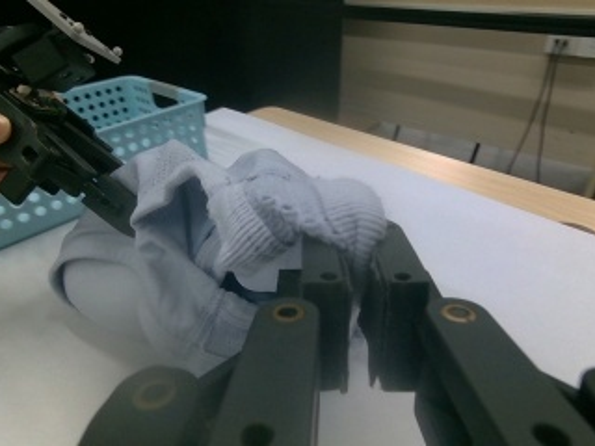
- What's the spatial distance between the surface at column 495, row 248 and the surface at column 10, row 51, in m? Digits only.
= 0.380
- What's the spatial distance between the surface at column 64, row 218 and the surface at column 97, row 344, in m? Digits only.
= 0.185
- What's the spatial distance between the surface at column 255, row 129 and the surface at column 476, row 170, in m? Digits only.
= 0.315
